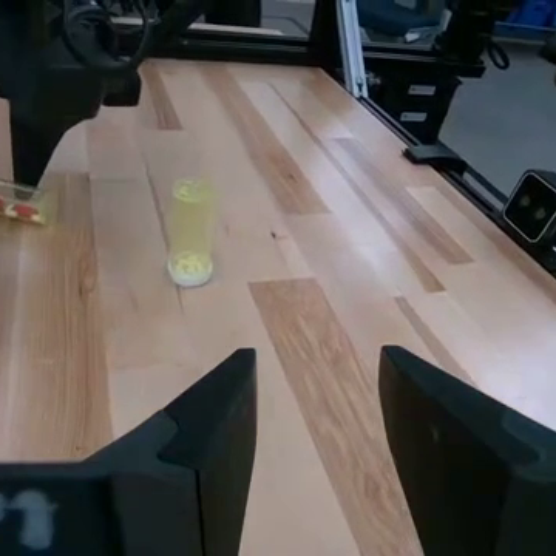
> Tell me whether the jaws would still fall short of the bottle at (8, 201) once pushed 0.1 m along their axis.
Yes
